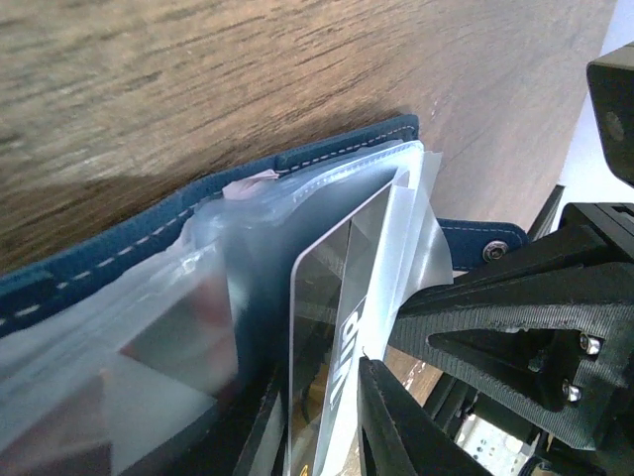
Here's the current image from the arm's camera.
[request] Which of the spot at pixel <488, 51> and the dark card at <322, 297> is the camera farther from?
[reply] spot at pixel <488, 51>
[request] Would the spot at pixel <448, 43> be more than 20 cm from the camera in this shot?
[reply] no
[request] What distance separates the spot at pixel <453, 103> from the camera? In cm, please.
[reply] 13.8
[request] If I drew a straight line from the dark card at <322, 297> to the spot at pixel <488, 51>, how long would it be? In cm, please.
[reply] 12.3
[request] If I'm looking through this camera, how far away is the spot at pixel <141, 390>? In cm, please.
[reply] 6.1
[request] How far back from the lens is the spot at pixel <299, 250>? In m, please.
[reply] 0.077
